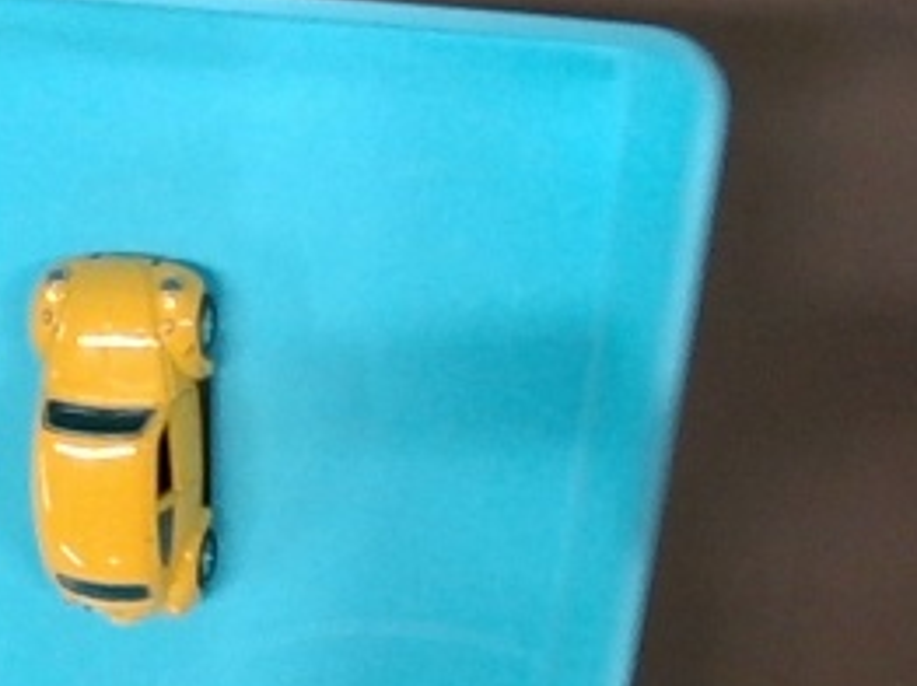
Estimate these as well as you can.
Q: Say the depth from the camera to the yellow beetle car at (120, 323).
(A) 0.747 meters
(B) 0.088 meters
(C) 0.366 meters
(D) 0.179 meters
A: C
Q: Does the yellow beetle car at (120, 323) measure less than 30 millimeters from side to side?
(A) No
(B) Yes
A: A
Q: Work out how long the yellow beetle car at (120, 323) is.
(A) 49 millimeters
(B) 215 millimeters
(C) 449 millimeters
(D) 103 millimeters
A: D
